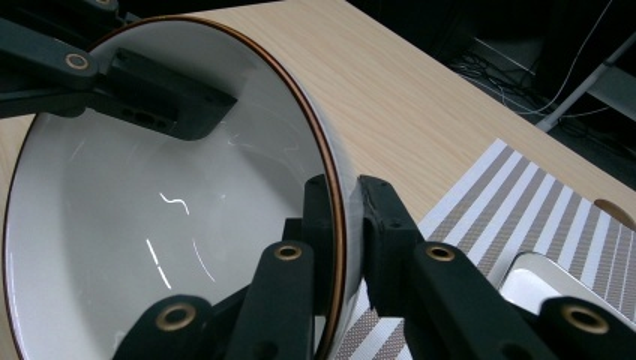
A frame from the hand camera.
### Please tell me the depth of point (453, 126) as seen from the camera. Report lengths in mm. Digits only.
416

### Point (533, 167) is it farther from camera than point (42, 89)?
yes

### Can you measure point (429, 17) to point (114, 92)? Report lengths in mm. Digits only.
1726

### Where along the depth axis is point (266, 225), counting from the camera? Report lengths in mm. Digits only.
129

